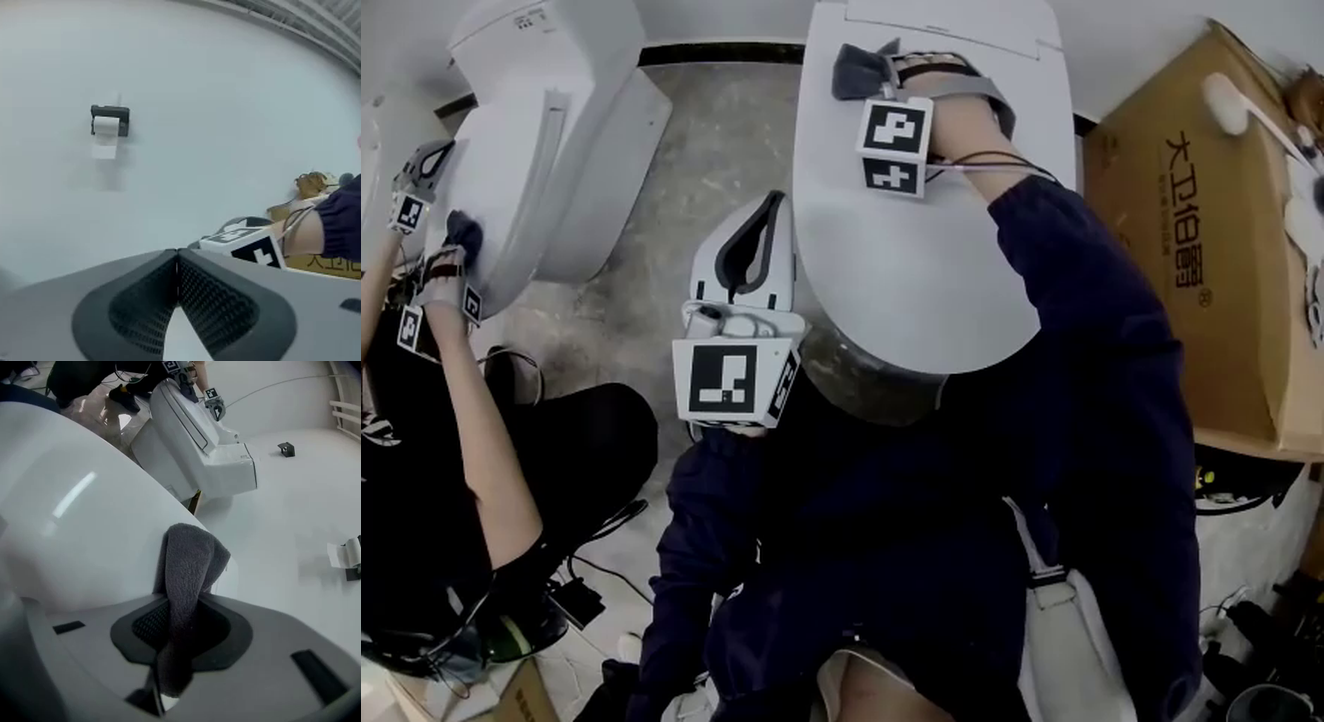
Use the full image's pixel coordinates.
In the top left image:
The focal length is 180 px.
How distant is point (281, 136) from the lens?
1091 mm

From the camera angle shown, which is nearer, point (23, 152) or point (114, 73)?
point (23, 152)

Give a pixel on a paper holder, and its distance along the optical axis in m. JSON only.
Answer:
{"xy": [108, 122], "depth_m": 0.685}

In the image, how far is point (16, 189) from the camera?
2.014 feet

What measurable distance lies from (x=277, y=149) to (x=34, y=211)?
1304mm

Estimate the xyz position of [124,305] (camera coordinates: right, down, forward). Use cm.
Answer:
(-2.3, 5.2, 6.7)

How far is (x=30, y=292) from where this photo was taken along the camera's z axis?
0.191 feet

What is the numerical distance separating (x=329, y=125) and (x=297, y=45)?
115.4 cm

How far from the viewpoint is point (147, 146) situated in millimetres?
823

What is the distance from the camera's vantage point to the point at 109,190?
73.0cm

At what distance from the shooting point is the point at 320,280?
0.223 ft

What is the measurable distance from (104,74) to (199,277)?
106.9 centimetres

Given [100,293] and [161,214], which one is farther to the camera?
[161,214]

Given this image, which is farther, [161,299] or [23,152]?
[23,152]

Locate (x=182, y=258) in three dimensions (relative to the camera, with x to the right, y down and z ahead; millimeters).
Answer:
(1, 45, 102)

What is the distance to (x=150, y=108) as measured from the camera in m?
0.874

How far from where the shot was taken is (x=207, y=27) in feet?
4.000

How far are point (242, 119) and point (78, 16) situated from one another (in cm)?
136.8
